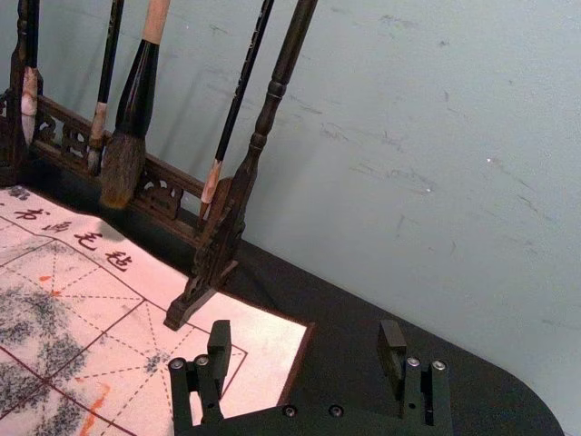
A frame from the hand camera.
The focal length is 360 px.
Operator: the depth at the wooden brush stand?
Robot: 34.4 centimetres
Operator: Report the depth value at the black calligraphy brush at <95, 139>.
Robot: 31.2 centimetres
